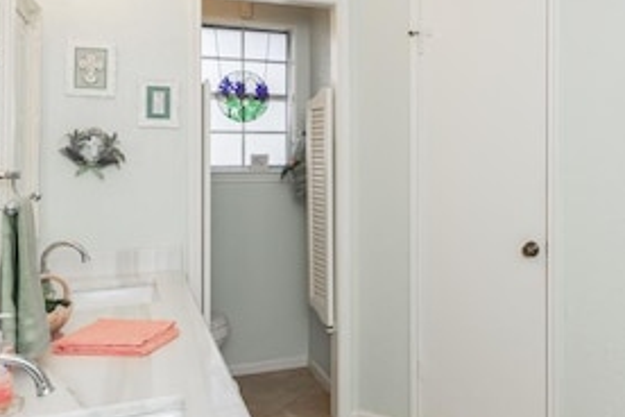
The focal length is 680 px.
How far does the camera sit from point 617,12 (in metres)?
2.40

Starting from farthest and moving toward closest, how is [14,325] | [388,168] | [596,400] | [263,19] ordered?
1. [263,19]
2. [388,168]
3. [596,400]
4. [14,325]

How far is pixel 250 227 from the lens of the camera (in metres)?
4.22

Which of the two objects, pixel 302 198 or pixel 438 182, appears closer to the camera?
pixel 438 182

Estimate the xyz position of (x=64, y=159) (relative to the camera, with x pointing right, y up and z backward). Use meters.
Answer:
(-0.97, 0.21, -3.00)

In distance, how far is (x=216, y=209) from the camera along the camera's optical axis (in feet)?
13.6

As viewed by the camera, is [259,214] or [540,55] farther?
[259,214]

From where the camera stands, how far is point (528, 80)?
2.68 m

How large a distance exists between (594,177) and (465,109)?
2.13 ft

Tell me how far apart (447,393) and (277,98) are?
82.2 inches

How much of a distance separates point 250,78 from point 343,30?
1099 millimetres

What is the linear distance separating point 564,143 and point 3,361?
2.06 m

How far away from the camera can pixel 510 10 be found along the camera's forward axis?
2716 millimetres

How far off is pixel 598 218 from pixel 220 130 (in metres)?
2.40

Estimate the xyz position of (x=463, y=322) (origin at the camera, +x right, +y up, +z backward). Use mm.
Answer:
(675, -501, -2996)

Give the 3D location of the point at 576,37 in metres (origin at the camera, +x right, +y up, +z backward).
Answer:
(1.04, 0.68, -2.53)

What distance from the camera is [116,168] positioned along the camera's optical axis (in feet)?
10.0

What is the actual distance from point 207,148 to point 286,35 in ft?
4.55

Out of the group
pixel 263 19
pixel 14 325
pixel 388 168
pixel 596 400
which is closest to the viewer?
pixel 14 325

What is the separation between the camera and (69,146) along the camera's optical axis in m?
2.98

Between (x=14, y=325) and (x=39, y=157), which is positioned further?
(x=39, y=157)

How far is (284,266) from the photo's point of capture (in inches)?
169

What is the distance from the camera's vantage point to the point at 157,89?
306 centimetres
